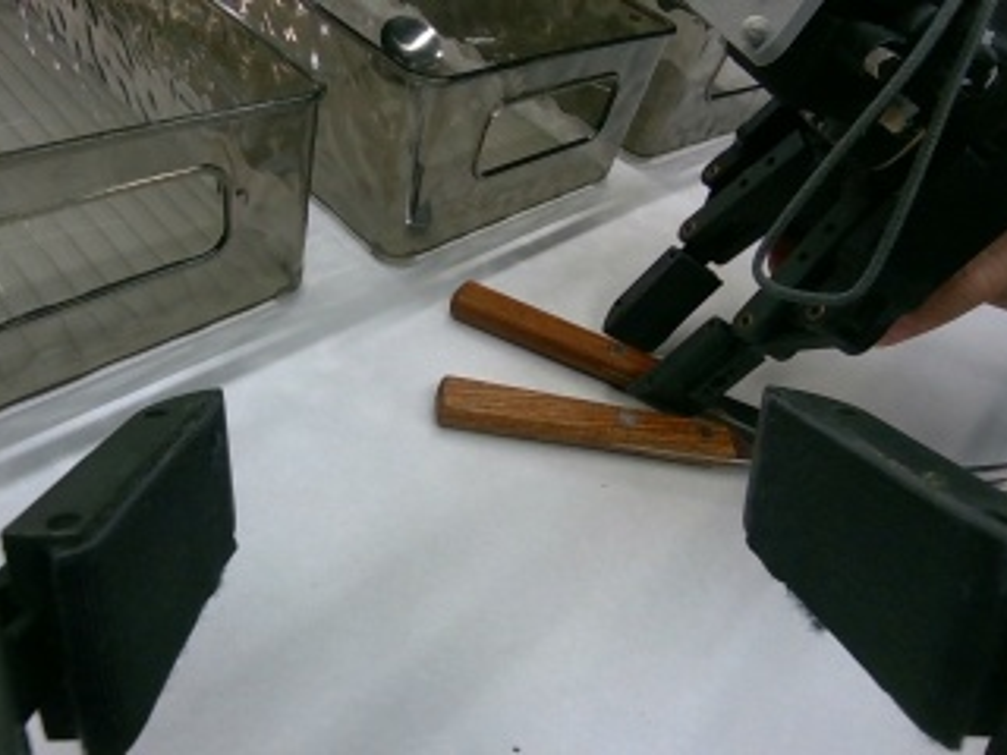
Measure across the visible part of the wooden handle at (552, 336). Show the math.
Actual size ≈ 7.2 cm
Edge pixels: (454, 295), (639, 373)
Apparent size = √((639 − 454)² + (373 − 295)²) = 201 px
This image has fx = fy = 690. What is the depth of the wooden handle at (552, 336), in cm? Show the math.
Depth = focal length × actual size ÷ apparent size = 690 × 7.2 ÷ 201 = 24.7 cm
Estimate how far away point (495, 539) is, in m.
0.197
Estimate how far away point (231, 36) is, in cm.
22.0
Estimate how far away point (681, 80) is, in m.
0.335
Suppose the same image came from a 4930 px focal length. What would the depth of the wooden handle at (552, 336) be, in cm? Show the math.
Depth = focal length × actual size ÷ apparent size = 4930 × 7.2 ÷ 201 = 176.6 cm
